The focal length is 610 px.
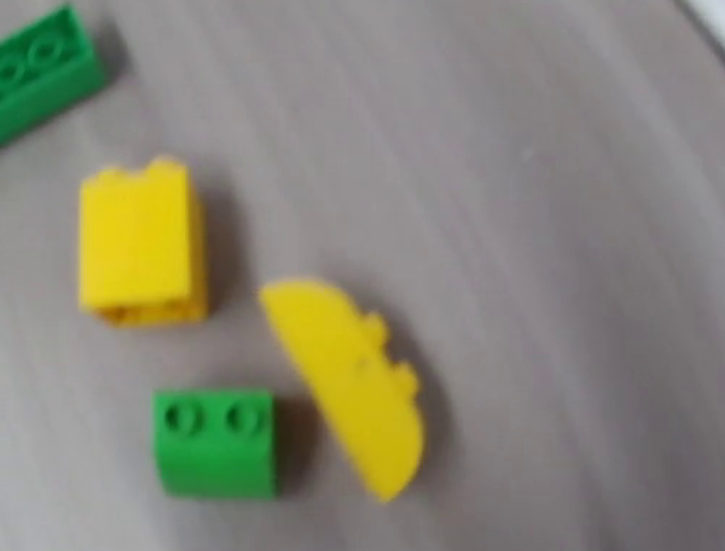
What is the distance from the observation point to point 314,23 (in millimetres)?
218

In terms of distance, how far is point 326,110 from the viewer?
208 millimetres

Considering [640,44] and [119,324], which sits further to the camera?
[640,44]

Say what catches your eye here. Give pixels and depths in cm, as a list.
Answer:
- small green brick (216,441): 14.8 cm
- yellow block (141,239): 15.8 cm

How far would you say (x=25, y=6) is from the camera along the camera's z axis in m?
0.213

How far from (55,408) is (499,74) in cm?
19.9

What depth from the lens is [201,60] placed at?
210 mm

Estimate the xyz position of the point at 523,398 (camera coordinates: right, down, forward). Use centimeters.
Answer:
(5.3, 3.8, 18.7)

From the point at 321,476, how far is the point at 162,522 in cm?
5.2

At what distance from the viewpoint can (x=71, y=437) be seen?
17.1cm

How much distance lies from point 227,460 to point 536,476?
0.323 feet

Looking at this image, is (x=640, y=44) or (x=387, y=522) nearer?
(x=387, y=522)

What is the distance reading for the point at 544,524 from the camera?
177 mm

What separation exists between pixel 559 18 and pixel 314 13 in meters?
0.104

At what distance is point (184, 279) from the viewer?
0.156m

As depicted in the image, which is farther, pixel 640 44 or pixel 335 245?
pixel 640 44

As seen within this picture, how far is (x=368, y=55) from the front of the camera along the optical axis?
216mm

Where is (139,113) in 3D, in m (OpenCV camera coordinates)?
(-0.078, -0.060, 0.202)
